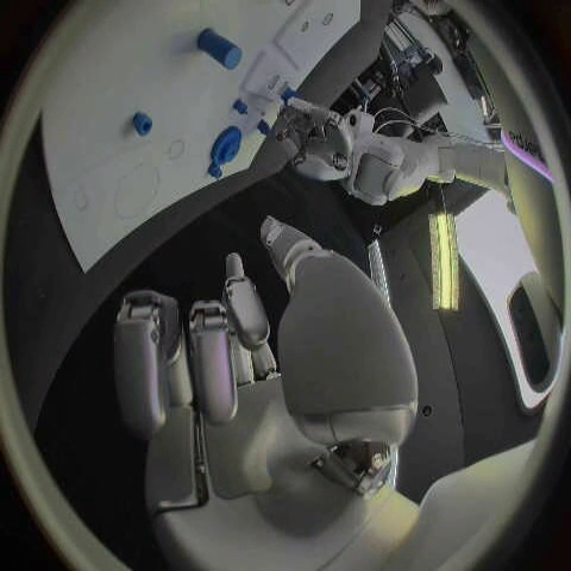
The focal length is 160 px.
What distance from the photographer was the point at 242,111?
16.9 centimetres

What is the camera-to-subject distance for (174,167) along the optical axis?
0.16 m

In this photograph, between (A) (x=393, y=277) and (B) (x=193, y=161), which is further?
(A) (x=393, y=277)

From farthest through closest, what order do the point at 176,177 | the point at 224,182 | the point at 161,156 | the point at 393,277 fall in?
the point at 393,277, the point at 224,182, the point at 176,177, the point at 161,156

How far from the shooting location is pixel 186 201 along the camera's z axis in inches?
10.13

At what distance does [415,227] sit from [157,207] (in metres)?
2.67

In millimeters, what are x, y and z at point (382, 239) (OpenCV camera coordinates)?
(1616, -587, 2229)

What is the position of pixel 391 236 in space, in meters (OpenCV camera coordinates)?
(1.713, -0.613, 2.094)

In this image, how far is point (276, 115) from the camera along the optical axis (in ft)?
0.89

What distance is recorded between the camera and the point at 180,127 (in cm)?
12.3

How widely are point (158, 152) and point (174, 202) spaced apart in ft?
0.37

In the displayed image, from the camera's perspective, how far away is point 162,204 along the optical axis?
187mm

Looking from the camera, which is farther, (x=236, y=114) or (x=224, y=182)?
(x=224, y=182)

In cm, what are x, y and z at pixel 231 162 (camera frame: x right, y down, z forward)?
(-10.3, -20.3, 28.4)

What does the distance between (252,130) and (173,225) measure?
21.6 cm

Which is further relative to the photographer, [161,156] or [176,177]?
[176,177]

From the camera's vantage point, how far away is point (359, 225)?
228.5 centimetres

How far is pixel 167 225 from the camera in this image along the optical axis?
0.25 m

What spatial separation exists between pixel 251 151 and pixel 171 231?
229 mm

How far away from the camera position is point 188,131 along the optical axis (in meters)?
0.14

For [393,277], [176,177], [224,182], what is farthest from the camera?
[393,277]

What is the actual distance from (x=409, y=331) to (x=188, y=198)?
6.310 feet

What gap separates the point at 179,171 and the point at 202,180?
0.07 metres
